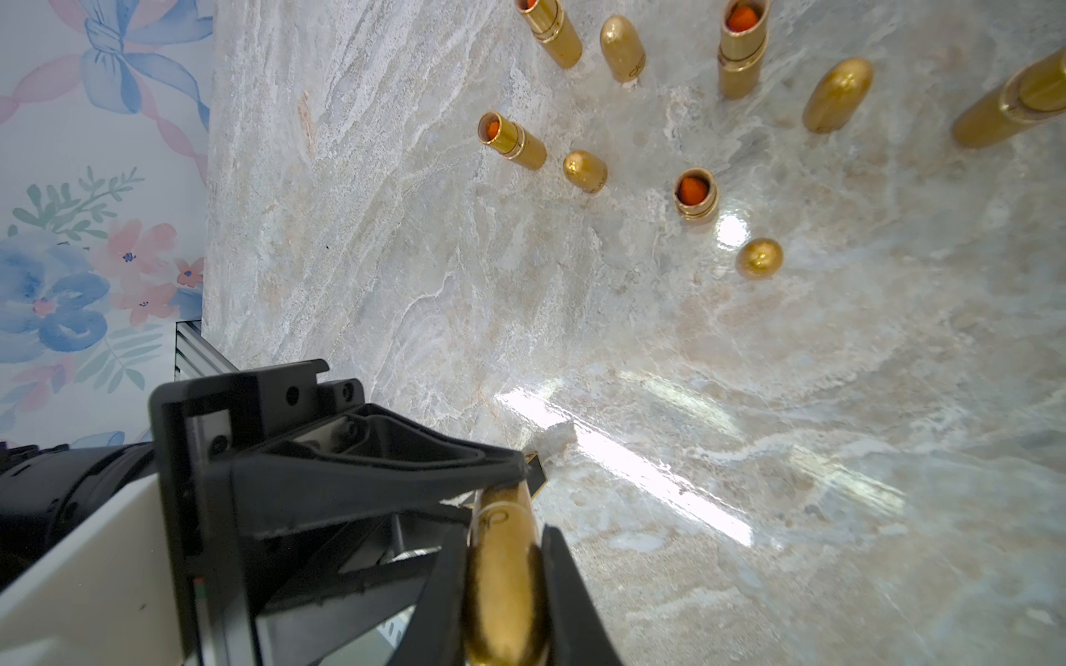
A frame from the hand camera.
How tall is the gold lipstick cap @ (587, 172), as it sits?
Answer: Around 0.037 m.
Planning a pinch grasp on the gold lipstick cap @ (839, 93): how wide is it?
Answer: Around 0.020 m.
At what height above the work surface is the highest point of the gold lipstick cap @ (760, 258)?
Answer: Around 0.037 m.
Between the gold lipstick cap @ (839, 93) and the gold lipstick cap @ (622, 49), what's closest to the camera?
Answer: The gold lipstick cap @ (839, 93).
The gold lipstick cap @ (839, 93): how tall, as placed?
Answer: Around 0.036 m.
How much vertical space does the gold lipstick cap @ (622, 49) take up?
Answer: Around 0.037 m.
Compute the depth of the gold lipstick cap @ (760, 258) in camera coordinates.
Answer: Around 0.171 m.
